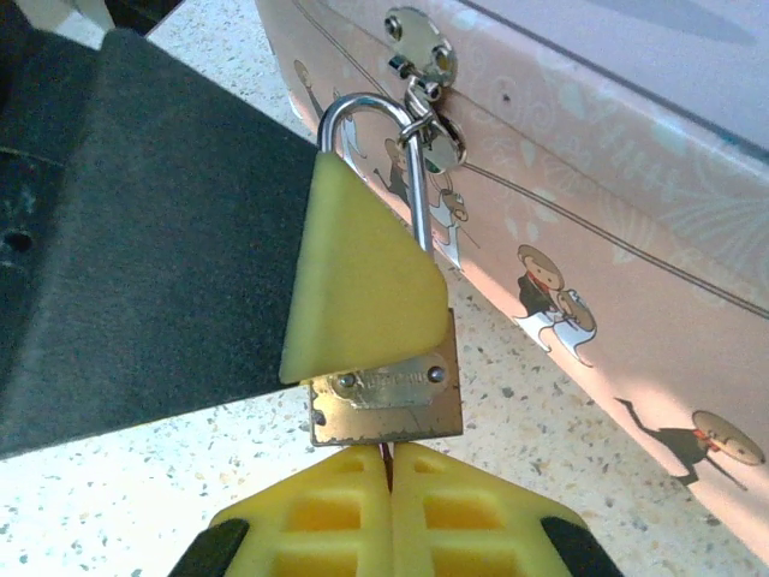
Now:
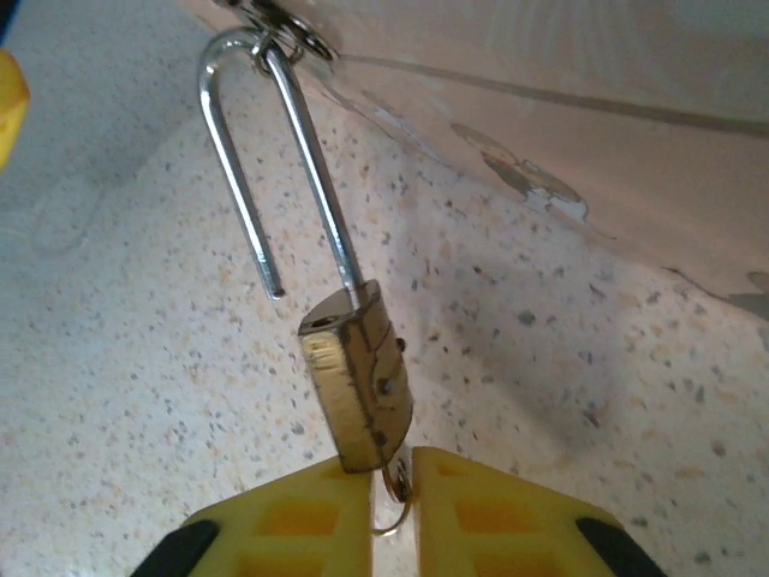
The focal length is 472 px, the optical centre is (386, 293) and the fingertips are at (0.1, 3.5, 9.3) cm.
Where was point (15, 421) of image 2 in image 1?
out of view
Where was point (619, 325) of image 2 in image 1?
[567, 413]
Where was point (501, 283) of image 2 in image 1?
[495, 364]
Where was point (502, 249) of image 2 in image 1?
[502, 342]
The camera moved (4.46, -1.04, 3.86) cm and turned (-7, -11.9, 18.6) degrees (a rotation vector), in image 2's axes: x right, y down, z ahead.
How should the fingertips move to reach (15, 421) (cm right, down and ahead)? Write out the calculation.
Same point in image 1: out of view, so can't triangulate
Depth ≈ 23.2 cm
Right of the camera ≈ -18.5 cm
Down from the camera ≈ 6.4 cm
From the fingertips = (right, down, depth) - fingertips = (-18.5, 6.4, 23.2) - (0.1, 3.5, 9.3) = (-18.6, 2.9, 13.9) cm
If I closed now, would that point be between the fingertips? no
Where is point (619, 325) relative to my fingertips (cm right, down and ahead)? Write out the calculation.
Same point in image 1: (567, 413)
Lens distortion: small
With the camera's turn undone = (567, 413) rotated by (7, 11.9, -18.6) degrees = (709, 278)
Parallax in x = 709 - 619 = 90 px
Pixels from centre = 709 - 386 = 323 px
Depth = (focal length * move right - pixels from centre * move ahead) / parallax = (472 * 4.46 - 323 * 3.86) / 90 = (2105.12 - 1246.78) / 90 = 858.34 / 90 = 9.5 cm
Right of the camera = (x - centre x) * depth / focal length = (619 - 386) * 9.5 / 472 = 4.7 cm
Down from the camera = (y - centre y) * depth / focal length = (325 - 293) * 9.5 / 472 = 0.6 cm
From the fingertips = (right, down, depth) - fingertips = (4.7, 0.6, 9.5) - (0.1, 3.5, 9.3) = (4.6, -2.9, 0.2) cm
If I closed now, would that point be between the fingertips? no
